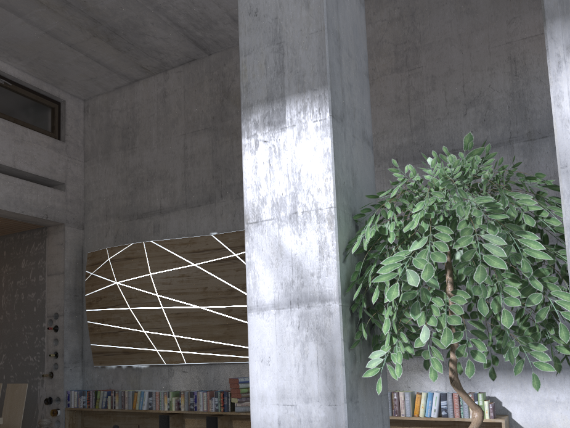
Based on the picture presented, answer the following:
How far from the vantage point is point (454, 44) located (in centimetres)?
558

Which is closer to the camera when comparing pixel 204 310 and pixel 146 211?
pixel 204 310

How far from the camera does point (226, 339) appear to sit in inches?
237

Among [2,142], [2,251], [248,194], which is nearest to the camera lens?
[248,194]

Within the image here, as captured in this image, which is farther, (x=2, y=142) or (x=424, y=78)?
(x=2, y=142)

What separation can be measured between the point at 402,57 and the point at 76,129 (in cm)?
462

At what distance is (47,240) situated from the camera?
292 inches

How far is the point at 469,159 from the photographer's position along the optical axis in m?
2.04

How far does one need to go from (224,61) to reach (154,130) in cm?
128

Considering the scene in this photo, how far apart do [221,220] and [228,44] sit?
213 centimetres

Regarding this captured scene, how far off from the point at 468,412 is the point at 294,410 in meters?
3.14

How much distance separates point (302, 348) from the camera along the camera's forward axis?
1.99m

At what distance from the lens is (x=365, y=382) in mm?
2069

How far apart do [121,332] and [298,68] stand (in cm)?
528

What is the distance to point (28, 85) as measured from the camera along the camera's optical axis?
729cm

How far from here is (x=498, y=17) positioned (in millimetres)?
5431

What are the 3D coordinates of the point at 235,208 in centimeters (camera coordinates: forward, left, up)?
(642, 58, 6)

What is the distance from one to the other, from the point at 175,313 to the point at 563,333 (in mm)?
5250

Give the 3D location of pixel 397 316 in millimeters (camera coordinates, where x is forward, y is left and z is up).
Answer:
(2074, -438, -395)

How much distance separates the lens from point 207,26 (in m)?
6.47

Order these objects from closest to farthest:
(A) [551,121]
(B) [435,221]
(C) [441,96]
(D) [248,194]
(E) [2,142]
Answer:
(B) [435,221], (D) [248,194], (A) [551,121], (C) [441,96], (E) [2,142]

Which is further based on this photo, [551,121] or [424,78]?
[424,78]

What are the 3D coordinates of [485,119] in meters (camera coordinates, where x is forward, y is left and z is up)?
(5.28, -1.88, 0.87)
